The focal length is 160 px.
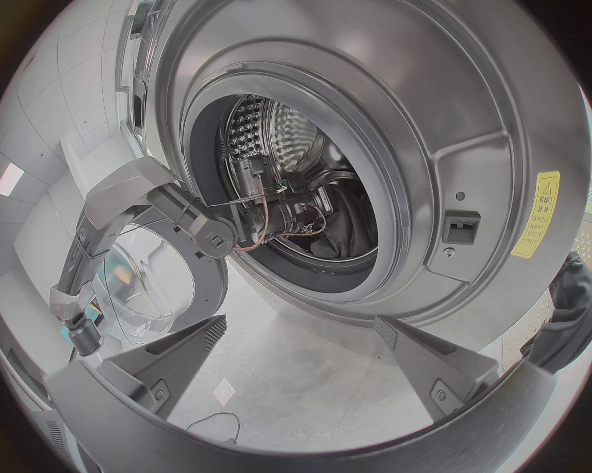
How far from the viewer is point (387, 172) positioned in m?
0.08

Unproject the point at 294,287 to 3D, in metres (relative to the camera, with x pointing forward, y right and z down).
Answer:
(0.288, -0.002, 0.096)

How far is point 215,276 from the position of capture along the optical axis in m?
0.35

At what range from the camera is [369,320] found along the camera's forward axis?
0.22 metres

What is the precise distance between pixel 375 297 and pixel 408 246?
0.317 ft

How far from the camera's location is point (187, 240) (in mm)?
299

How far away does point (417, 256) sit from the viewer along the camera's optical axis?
0.345ft

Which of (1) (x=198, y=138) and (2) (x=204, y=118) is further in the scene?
(1) (x=198, y=138)

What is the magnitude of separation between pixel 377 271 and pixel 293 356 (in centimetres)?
44.6

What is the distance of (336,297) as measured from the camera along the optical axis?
0.22 metres

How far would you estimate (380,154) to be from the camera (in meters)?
0.07

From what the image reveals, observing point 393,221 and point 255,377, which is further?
point 255,377

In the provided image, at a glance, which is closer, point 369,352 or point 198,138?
point 198,138

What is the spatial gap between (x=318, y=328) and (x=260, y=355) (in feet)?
0.73

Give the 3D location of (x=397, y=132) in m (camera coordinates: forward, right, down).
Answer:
(0.064, 0.052, -0.053)

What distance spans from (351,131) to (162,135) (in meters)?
0.29

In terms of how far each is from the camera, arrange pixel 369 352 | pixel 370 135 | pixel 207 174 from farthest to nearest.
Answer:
pixel 369 352 → pixel 207 174 → pixel 370 135

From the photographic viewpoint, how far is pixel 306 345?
0.43 metres

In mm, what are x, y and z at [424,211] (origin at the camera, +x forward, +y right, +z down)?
(83, 79, -15)

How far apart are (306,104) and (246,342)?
2.230 ft

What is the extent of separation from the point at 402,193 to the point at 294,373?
516 mm

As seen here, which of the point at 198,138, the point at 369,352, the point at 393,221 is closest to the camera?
the point at 393,221

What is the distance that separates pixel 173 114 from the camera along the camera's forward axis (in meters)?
0.15
